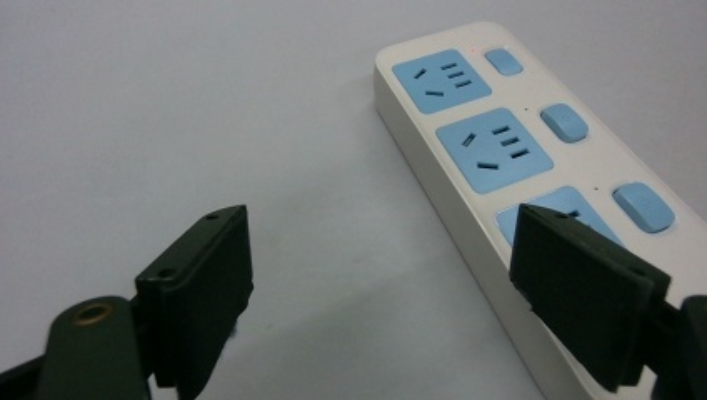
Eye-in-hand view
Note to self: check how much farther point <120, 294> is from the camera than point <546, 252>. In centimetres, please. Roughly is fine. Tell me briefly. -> 6 centimetres more distance.
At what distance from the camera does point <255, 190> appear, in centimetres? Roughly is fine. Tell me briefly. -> Roughly 17 centimetres from the viewpoint.
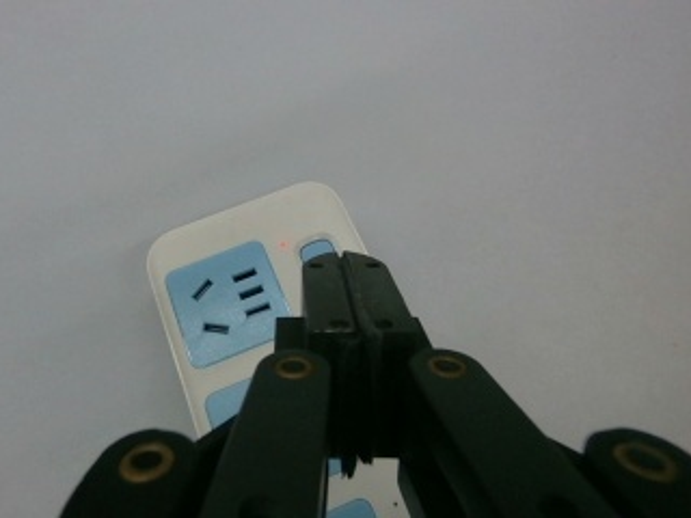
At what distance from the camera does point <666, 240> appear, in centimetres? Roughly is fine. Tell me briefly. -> Roughly 20 centimetres from the viewpoint.
